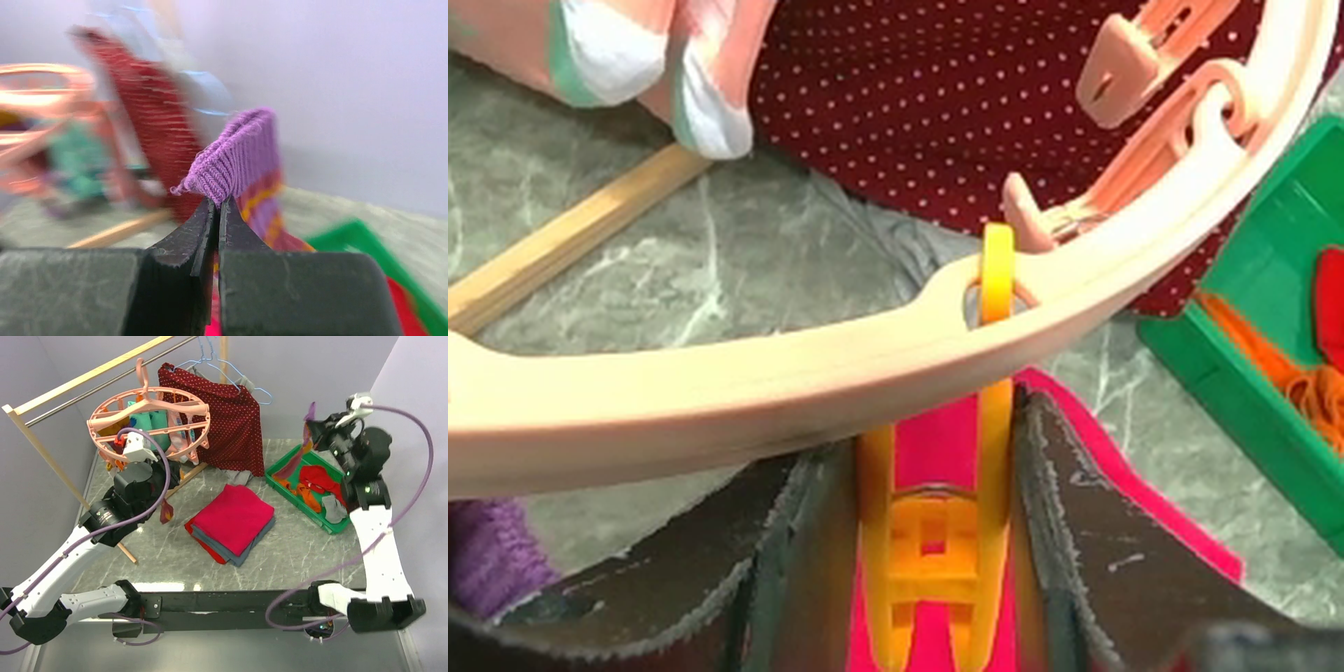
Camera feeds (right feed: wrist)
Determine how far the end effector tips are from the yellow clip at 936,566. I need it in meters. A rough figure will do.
about 0.02 m

